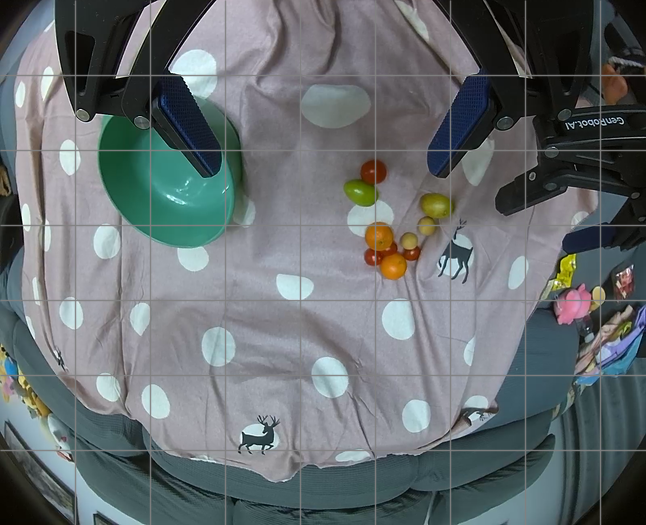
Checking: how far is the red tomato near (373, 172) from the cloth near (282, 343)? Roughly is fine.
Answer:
about 30 centimeters
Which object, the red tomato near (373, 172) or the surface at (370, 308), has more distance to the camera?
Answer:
the surface at (370, 308)
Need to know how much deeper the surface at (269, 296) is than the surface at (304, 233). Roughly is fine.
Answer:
about 7 centimeters
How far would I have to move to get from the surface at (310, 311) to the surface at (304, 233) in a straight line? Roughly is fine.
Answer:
about 15 centimeters
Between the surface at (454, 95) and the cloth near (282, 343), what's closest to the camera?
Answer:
the surface at (454, 95)
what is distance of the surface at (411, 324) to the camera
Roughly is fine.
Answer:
about 39 centimeters
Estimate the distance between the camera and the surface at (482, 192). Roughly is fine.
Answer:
about 30 centimeters
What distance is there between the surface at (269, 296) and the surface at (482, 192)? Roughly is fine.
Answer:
about 40 centimeters
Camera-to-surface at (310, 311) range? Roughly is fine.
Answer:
about 44 centimeters
